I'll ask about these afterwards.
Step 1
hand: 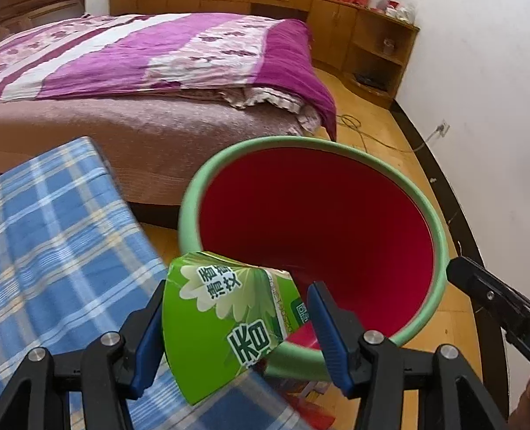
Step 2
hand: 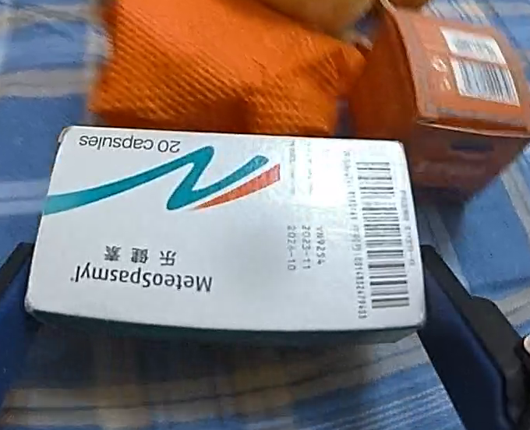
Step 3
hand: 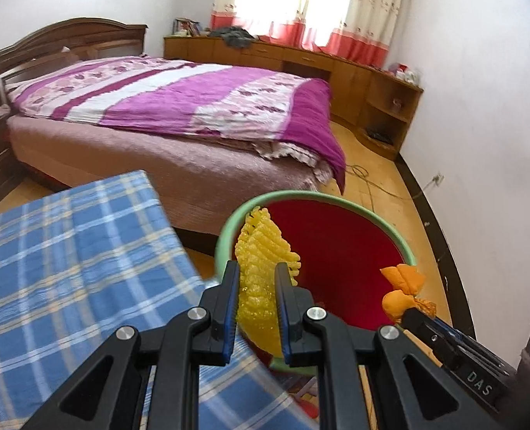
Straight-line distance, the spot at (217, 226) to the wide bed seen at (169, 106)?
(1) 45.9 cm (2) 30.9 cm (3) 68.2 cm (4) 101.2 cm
1
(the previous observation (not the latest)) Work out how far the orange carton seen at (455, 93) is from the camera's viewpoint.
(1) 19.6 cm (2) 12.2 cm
2
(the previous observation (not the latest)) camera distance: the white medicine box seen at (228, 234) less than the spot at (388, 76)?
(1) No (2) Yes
2
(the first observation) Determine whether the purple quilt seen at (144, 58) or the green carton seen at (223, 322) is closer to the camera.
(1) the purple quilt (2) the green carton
2
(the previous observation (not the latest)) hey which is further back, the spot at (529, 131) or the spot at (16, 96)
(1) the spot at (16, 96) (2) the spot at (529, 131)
1
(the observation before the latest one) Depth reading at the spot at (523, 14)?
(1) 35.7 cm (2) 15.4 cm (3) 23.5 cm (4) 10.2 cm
3
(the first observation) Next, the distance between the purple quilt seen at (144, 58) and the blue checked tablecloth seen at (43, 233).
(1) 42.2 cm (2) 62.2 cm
2
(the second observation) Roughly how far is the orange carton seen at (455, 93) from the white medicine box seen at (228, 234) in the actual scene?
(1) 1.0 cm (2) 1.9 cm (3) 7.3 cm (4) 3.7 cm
3
